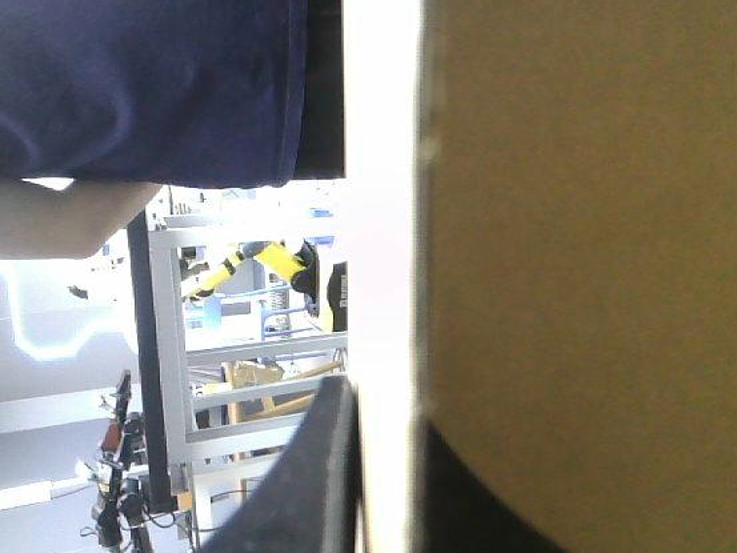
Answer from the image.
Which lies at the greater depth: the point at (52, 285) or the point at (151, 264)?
the point at (52, 285)
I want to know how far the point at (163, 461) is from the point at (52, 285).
3.32 m
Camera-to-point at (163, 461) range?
1.99 m
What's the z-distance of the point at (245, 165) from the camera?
0.82 m
